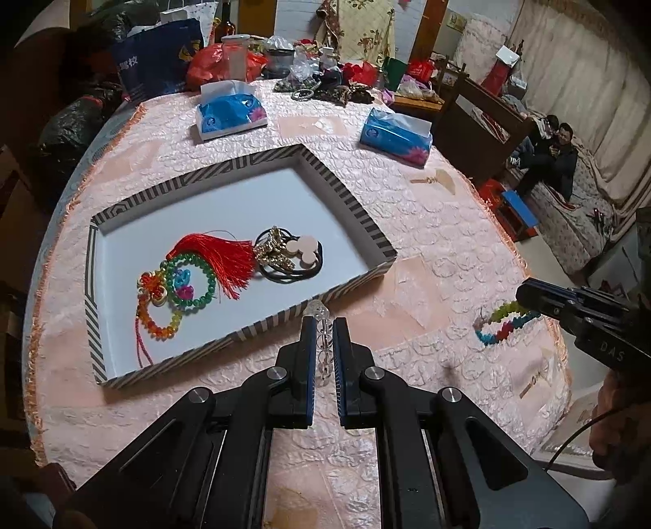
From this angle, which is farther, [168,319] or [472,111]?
[472,111]

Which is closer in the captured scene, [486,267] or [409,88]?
[486,267]

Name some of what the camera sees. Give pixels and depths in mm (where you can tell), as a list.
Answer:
- green bead ring [191, 281]
- striped tray [366, 228]: 285 mm
- red tassel [220, 252]: 264 mm
- clear bead bracelet [322, 326]
- round table [427, 252]: 311 mm

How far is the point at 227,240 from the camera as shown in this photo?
10.88 inches

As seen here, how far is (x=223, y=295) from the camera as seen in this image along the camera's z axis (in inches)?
9.54

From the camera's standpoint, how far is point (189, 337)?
0.701ft

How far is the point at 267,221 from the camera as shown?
300mm

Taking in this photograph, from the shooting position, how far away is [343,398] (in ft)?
0.240

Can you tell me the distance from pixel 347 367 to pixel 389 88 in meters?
2.221

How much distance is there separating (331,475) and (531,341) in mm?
322

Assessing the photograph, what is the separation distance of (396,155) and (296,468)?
49.5 cm

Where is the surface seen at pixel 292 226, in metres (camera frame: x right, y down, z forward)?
(-0.036, -0.049, 0.301)

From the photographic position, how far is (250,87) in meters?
0.383

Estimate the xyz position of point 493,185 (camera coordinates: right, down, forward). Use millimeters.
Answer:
(1618, -762, 1872)

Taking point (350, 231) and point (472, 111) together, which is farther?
point (472, 111)

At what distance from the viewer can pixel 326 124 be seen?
0.465 meters

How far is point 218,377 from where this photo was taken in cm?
20.0

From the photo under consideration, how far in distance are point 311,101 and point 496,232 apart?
0.518 m
